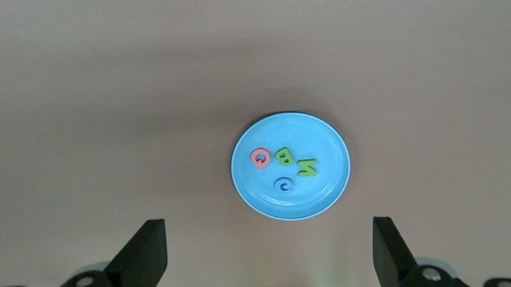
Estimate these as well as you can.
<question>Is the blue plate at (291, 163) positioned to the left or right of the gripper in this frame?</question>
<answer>right</answer>
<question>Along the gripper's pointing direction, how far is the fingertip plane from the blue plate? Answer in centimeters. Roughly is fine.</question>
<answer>42 centimetres</answer>
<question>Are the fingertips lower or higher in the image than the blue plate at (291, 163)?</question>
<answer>lower</answer>
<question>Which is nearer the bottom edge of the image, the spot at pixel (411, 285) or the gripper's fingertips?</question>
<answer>the spot at pixel (411, 285)</answer>
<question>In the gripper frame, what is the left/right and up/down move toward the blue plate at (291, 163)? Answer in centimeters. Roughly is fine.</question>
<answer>right 1 centimetre and down 10 centimetres</answer>
